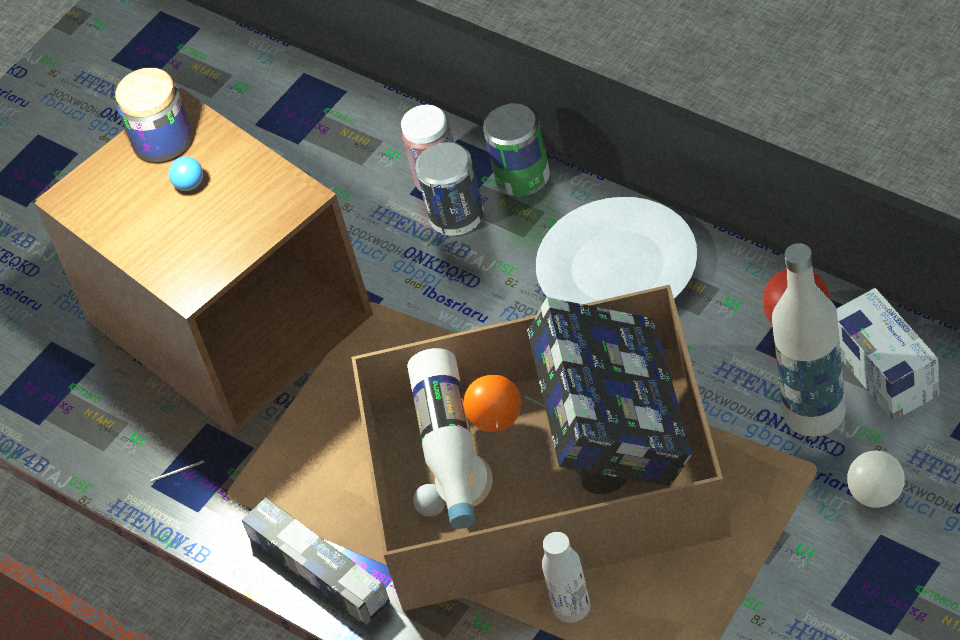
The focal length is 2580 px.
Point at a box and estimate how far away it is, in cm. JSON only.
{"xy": [316, 561], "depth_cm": 307.8}
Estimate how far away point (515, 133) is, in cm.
336.6
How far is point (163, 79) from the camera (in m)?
3.205
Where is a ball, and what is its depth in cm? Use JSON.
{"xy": [875, 479], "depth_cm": 299.8}
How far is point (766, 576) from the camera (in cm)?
301.1
